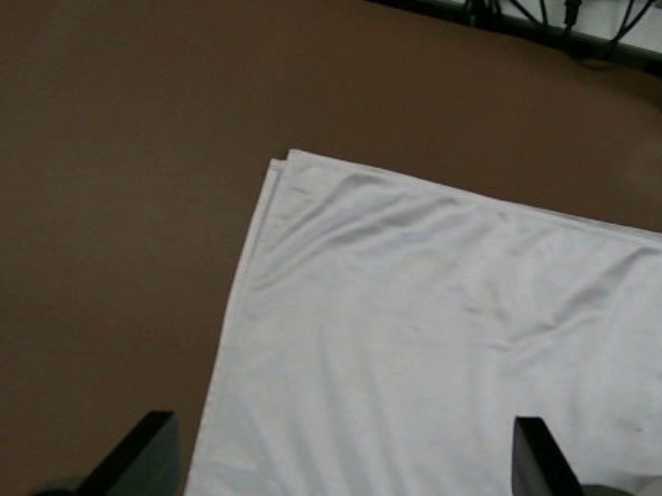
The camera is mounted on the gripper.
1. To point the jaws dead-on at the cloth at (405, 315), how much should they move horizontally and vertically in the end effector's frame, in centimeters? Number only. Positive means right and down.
[3.3, 6.8]
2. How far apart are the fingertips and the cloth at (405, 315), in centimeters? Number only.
43.4
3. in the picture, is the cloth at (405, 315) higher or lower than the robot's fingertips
higher
